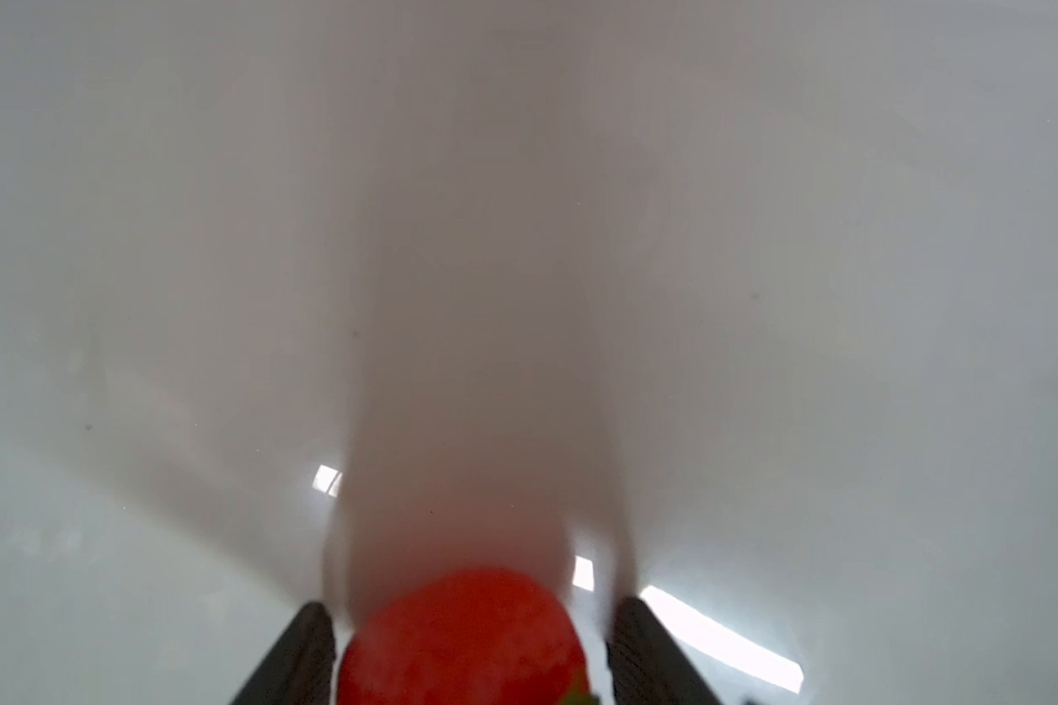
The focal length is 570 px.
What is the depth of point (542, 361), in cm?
8.1
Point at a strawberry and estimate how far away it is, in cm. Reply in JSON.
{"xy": [453, 689], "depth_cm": 7.6}
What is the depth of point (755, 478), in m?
0.08
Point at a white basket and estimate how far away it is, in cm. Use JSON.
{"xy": [33, 253], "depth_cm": 8.3}
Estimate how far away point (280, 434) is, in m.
0.09
